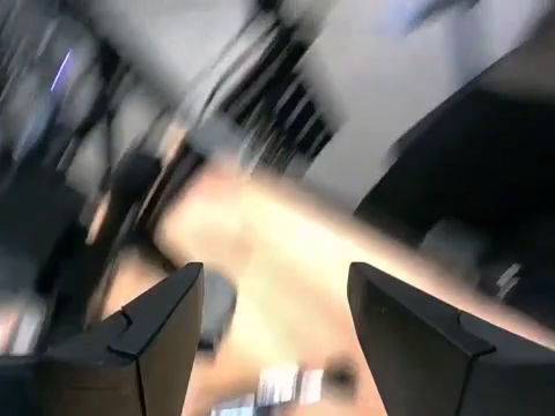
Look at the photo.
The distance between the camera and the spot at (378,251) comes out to 39 cm.
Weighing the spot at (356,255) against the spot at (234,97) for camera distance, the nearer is the spot at (356,255).
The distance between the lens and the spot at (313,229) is 44 cm.
